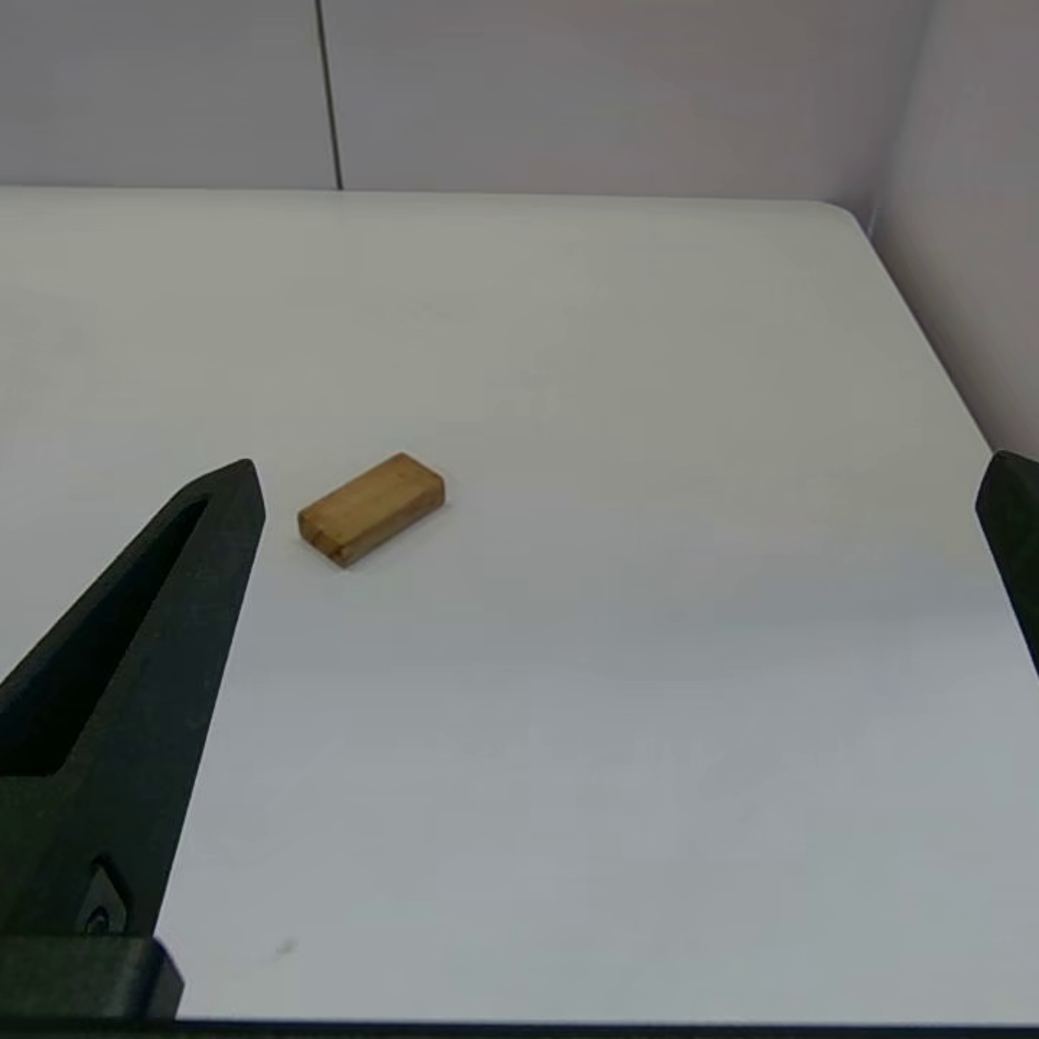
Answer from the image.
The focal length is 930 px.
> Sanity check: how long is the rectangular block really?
6.3 cm
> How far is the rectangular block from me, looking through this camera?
39.4 cm
